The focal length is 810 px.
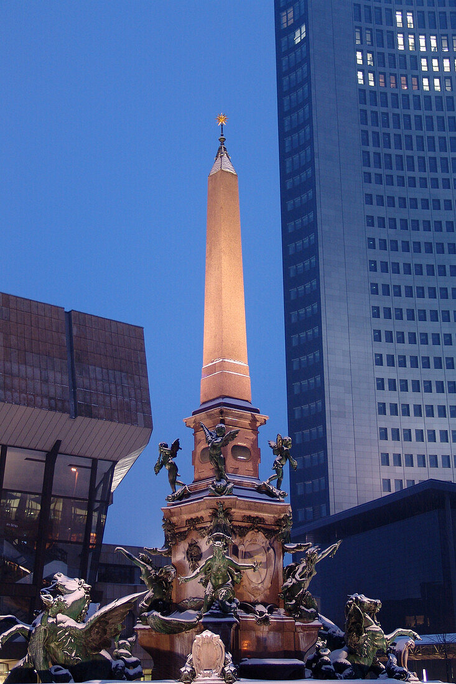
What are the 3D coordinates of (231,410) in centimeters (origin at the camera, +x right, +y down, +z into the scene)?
(8, 168, 1977)

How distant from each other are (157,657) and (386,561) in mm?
61879

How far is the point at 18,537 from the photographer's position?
1725 inches

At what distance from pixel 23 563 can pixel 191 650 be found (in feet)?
99.6

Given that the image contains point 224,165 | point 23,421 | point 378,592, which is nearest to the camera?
point 224,165

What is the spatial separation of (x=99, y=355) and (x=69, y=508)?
893 centimetres

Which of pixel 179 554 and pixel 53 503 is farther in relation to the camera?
pixel 53 503

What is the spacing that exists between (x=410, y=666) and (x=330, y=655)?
54.9m

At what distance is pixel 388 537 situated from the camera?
250 ft

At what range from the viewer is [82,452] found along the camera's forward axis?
46.8 meters

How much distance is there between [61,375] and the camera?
44.8 meters

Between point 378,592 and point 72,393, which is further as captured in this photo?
point 378,592

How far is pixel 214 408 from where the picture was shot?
781 inches

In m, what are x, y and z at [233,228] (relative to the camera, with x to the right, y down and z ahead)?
(0.16, -3.18, 22.67)

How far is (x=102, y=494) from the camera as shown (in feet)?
158

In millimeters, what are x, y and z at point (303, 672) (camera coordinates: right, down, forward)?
(1562, 6860, 16781)

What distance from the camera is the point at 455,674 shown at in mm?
61594

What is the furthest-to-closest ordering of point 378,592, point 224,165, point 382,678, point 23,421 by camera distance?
point 378,592
point 23,421
point 224,165
point 382,678

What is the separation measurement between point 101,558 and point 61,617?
1589 inches

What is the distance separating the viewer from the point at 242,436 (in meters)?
19.7

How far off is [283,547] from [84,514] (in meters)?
30.0

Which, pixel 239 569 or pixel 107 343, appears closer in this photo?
pixel 239 569

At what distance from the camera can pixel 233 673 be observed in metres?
14.7
